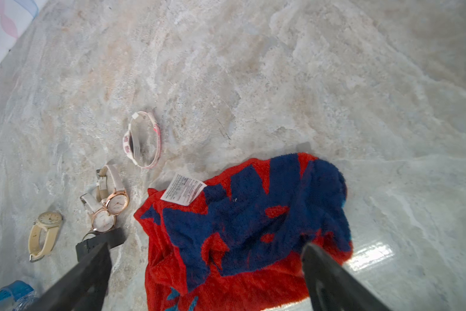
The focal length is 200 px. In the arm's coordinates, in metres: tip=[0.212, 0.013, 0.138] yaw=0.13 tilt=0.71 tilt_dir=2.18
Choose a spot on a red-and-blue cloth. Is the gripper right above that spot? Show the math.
Red-and-blue cloth: at (227, 244)
Going straight down, the gripper lands at: (256, 213)
Gap right in the picture ~ -0.028 m
Gap up in the picture ~ -0.028 m
Picture right, in the arm's axes = (cos(yaw), sin(yaw)) = (cos(0.13), sin(0.13)) = (0.992, 0.130)
Picture up, in the arm's axes = (-sin(yaw), cos(yaw)) = (-0.130, 0.992)
Move = gap right * picture right + gap up * picture up = -0.028 * (0.992, 0.130) + (-0.028) * (-0.130, 0.992) = (-0.024, -0.031) m
New position = tip + move = (0.212, 0.013) + (-0.024, -0.031) = (0.188, -0.018) m
Distance to move = sqrt((-0.024)**2 + (-0.031)**2) = 0.039 m
Lined up (within 0.02 m)? 0.039 >= 0.02, so no
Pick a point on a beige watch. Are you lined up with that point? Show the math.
Beige watch: at (49, 221)
Going straight down, the gripper lands at: (256, 213)
Gap right in the picture ~ -0.317 m
Gap up in the picture ~ -0.033 m
Picture right, in the arm's axes = (cos(yaw), sin(yaw)) = (cos(0.13), sin(0.13)) = (0.992, 0.130)
Picture up, in the arm's axes = (-sin(yaw), cos(yaw)) = (-0.130, 0.992)
Move = gap right * picture right + gap up * picture up = -0.317 * (0.992, 0.130) + (-0.033) * (-0.130, 0.992) = (-0.310, -0.074) m
New position = tip + move = (0.212, 0.013) + (-0.310, -0.074) = (-0.098, -0.061) m
Distance to move = sqrt((-0.310)**2 + (-0.074)**2) = 0.319 m
Lined up (within 0.02 m)? 0.319 >= 0.02, so no
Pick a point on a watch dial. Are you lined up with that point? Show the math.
Watch dial: at (119, 201)
Going straight down, the gripper lands at: (256, 213)
Gap right in the picture ~ -0.185 m
Gap up in the picture ~ 0.001 m
Picture right, in the arm's axes = (cos(yaw), sin(yaw)) = (cos(0.13), sin(0.13)) = (0.992, 0.130)
Picture up, in the arm's axes = (-sin(yaw), cos(yaw)) = (-0.130, 0.992)
Move = gap right * picture right + gap up * picture up = -0.185 * (0.992, 0.130) + 0.001 * (-0.130, 0.992) = (-0.184, -0.023) m
New position = tip + move = (0.212, 0.013) + (-0.184, -0.023) = (0.028, -0.010) m
Distance to move = sqrt((-0.184)**2 + (-0.023)**2) = 0.185 m
Lined up (within 0.02 m)? 0.185 >= 0.02, so no
